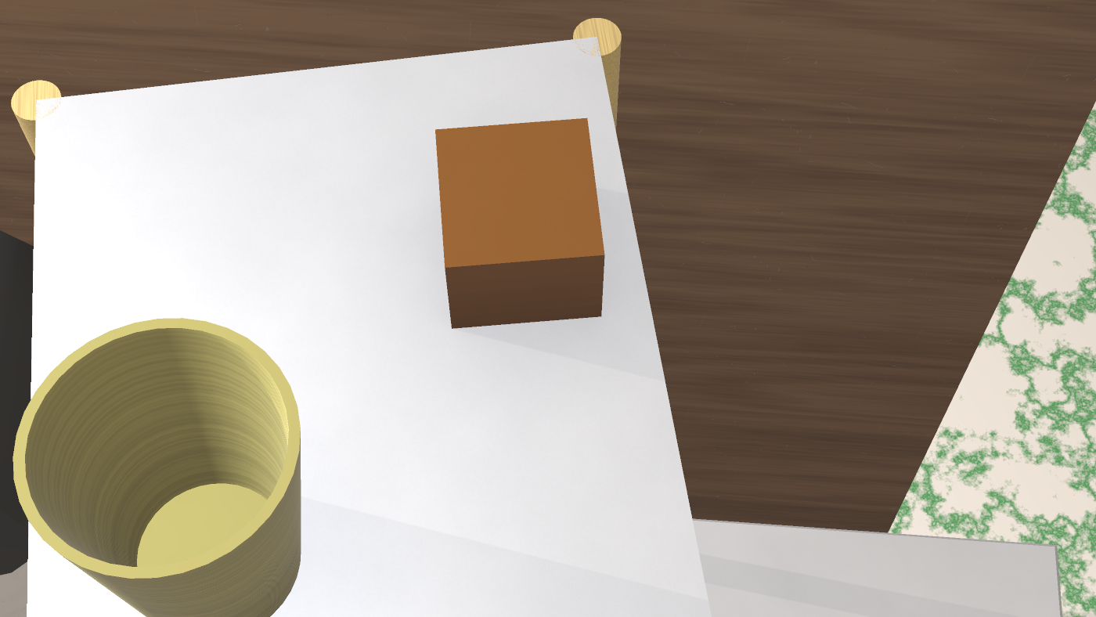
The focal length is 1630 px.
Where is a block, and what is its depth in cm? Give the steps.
Position in the image: (520, 223)
Opposite edges: (514, 124), (529, 322)
Apparent size = √((529 - 514)² + (322 - 124)²) = 199 px
Actual size ≈ 6.3 cm
Distance = focal length × actual size / apparent size = 1630 × 6.3 / 199 = 51.6 cm
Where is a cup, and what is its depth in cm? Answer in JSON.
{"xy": [168, 469], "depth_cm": 48.0}
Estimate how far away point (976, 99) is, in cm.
103.6
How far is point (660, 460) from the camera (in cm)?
50.1
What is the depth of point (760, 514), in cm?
165.0
